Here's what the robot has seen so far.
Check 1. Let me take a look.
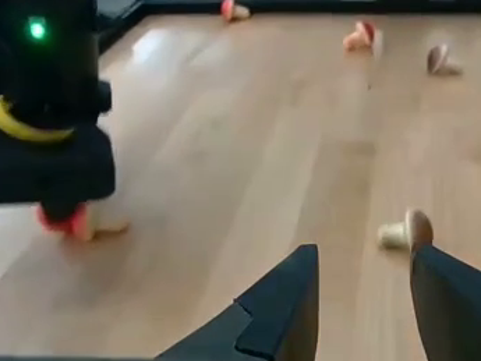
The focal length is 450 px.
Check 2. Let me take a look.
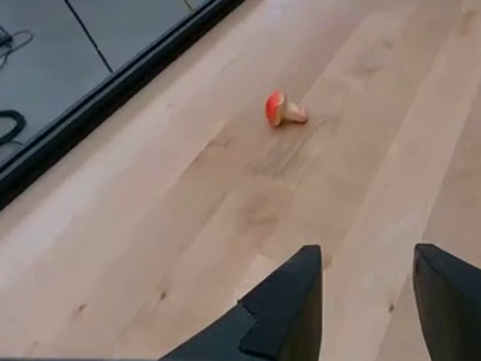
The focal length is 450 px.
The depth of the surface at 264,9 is 54.2 centimetres.
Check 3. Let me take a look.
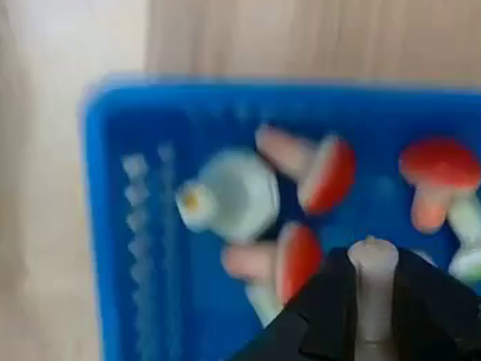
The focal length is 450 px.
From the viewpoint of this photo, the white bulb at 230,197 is 14.8 centimetres away.
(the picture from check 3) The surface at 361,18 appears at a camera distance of 15.7 centimetres.
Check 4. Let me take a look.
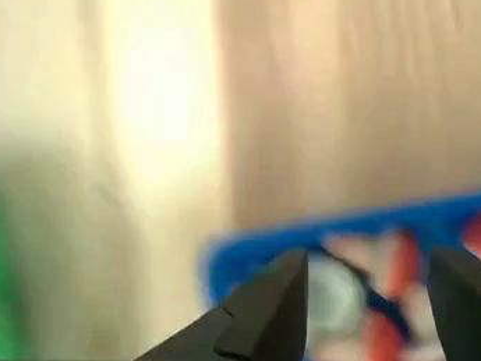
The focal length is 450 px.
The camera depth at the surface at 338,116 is 17.4 centimetres.
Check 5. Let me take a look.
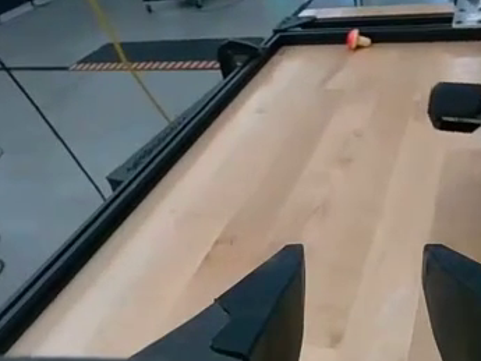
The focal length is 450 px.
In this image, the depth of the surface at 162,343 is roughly 6.5 centimetres.
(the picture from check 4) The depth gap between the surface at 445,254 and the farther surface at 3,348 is 8.8 centimetres.
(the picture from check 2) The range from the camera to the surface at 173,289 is 29.2 centimetres.
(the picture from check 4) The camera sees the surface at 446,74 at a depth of 16.9 centimetres.
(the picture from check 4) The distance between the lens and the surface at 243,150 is 17.8 centimetres.
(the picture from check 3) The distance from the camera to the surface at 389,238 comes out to 16.9 centimetres.
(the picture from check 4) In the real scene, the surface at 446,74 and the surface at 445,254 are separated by 10.4 centimetres, point to point.
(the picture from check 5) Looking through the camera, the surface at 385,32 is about 68.7 centimetres away.
